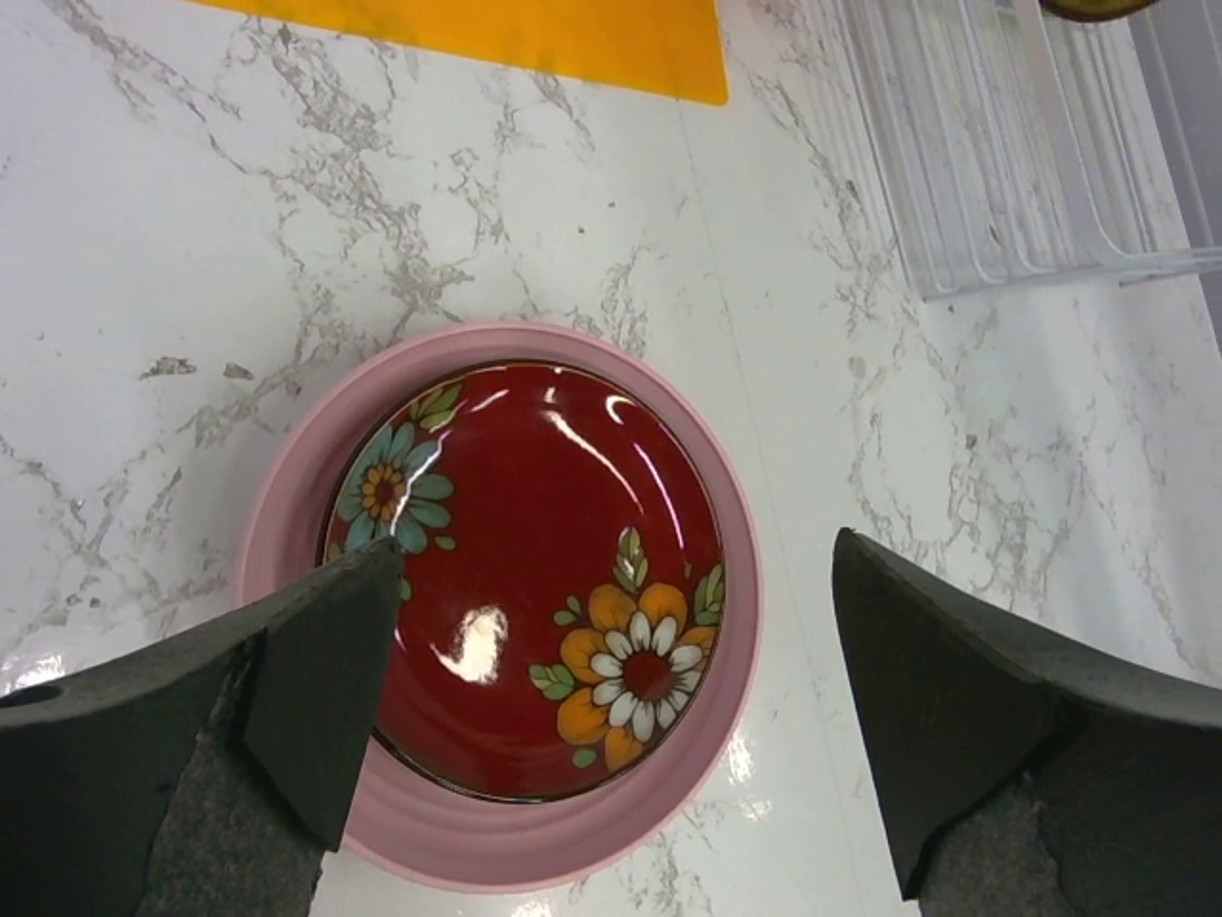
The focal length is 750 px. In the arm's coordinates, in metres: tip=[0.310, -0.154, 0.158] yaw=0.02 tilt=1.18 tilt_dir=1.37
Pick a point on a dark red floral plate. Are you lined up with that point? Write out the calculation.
Dark red floral plate: at (545, 507)
Going straight down, the gripper lands at: (442, 596)
Offset right in the picture ≈ 0.038 m
Offset up in the picture ≈ 0.034 m
Picture right, in the arm's axes = (cos(yaw), sin(yaw)) = (cos(0.02), sin(0.02)) = (1.000, 0.020)
Picture up, in the arm's axes = (-sin(yaw), cos(yaw)) = (-0.020, 1.000)
Move = offset right × picture right + offset up × picture up = 0.038 × (1.000, 0.020) + 0.034 × (-0.020, 1.000) = (0.037, 0.035) m
Goal = tip + move = (0.310, -0.154) + (0.037, 0.035) = (0.347, -0.119) m
Length of the move = √(0.037² + 0.035²) = 0.051 m
Lined up (within 0.02 m)? 0.051 ≥ 0.02, so no
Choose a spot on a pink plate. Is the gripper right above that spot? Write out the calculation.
Pink plate: at (434, 835)
Going straight down, the gripper lands at: (442, 596)
Offset right in the picture ≈ -0.001 m
Offset up in the picture ≈ -0.077 m
Picture right, in the arm's axes = (cos(yaw), sin(yaw)) = (cos(0.02), sin(0.02)) = (1.000, 0.020)
Picture up, in the arm's axes = (-sin(yaw), cos(yaw)) = (-0.020, 1.000)
Move = offset right × picture right + offset up × picture up = -0.001 × (1.000, 0.020) + (-0.077) × (-0.020, 1.000) = (0.001, -0.077) m
Goal = tip + move = (0.310, -0.154) + (0.001, -0.077) = (0.311, -0.231) m
Length of the move = √(0.001² + (-0.077)²) = 0.077 m
Lined up (within 0.02 m)? 0.077 ≥ 0.02, so no
